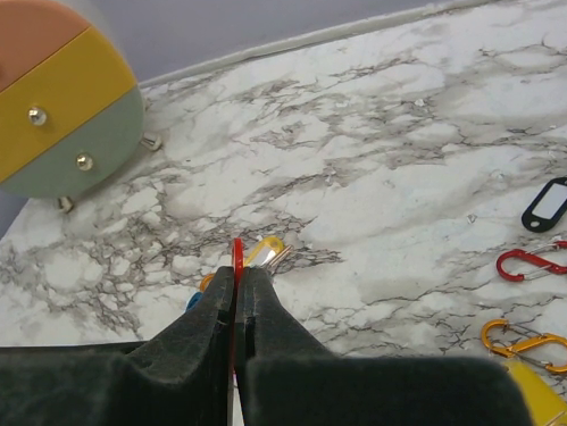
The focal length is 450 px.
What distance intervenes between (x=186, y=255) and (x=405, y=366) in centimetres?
43.5

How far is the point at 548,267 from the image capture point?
295 mm

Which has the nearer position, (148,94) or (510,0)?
(510,0)

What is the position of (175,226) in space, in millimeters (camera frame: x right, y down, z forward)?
(-120, 15, 490)

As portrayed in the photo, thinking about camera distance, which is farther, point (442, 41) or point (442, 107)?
point (442, 41)

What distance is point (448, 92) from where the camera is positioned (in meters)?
0.44

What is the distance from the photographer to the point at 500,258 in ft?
1.02

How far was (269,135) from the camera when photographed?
1.697 ft

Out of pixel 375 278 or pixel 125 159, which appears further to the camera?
pixel 125 159

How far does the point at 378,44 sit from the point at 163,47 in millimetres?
367

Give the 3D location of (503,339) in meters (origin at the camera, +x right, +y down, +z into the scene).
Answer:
(0.138, 0.079, 0.284)

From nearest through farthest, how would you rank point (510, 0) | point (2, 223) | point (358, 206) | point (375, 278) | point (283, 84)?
1. point (375, 278)
2. point (358, 206)
3. point (510, 0)
4. point (283, 84)
5. point (2, 223)

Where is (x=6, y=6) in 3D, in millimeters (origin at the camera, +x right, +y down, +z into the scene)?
(-280, -209, 438)

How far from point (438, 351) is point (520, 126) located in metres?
0.20

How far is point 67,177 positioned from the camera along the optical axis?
55.8cm

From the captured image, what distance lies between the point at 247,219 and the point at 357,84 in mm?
200

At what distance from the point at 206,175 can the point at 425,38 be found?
29.1 cm

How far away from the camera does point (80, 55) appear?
485 millimetres

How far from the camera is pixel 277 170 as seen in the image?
1.556ft

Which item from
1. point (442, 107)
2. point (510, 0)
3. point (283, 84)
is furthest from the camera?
point (283, 84)

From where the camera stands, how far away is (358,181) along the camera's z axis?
0.42m

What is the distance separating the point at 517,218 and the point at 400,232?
83 millimetres

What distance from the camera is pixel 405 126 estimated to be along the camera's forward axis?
43.4 centimetres
